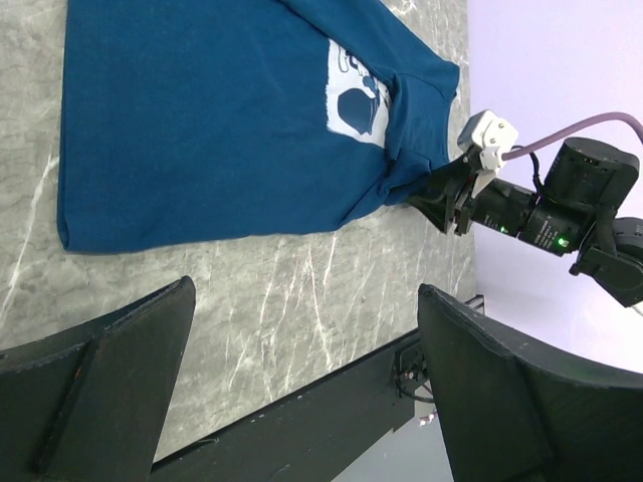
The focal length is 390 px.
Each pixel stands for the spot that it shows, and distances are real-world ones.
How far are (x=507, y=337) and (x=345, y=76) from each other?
43.5 cm

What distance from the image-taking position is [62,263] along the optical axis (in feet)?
0.81

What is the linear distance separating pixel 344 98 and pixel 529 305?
0.60 m

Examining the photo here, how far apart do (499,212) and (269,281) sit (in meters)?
0.27

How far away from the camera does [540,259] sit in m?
0.78

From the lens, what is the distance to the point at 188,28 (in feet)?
1.01

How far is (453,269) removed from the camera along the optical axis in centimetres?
73.6

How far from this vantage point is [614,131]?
2.224ft

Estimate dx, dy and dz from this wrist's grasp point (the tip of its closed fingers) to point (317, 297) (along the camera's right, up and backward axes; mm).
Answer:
(4, -42, -288)

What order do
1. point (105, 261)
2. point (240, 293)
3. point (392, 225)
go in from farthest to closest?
point (392, 225)
point (240, 293)
point (105, 261)

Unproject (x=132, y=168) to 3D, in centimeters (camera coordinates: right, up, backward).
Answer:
(-13.2, 5.3, -27.5)

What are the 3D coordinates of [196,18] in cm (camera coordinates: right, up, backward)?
(-9.9, 18.1, -31.3)

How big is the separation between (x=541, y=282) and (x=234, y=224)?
0.69 metres

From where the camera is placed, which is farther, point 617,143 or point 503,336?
point 617,143

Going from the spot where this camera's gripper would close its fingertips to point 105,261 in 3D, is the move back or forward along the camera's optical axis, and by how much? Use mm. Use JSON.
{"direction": "forward", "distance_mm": 118}

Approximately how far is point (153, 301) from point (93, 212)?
17.5 cm

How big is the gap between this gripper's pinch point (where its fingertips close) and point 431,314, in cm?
4.7

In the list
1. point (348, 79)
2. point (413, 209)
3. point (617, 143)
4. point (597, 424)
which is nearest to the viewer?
point (597, 424)

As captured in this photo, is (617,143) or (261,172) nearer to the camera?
(261,172)

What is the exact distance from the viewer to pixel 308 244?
425mm

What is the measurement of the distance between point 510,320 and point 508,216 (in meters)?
0.48

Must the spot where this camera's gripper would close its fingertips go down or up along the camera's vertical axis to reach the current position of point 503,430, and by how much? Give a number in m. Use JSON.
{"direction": "down", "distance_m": 0.020}

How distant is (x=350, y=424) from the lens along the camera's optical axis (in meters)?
0.48

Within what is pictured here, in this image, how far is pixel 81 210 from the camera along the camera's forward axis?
0.821ft

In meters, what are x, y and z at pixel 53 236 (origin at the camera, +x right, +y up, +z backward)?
(-0.166, 0.004, -0.243)

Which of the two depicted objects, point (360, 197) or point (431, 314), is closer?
point (431, 314)

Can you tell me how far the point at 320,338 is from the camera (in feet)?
1.45
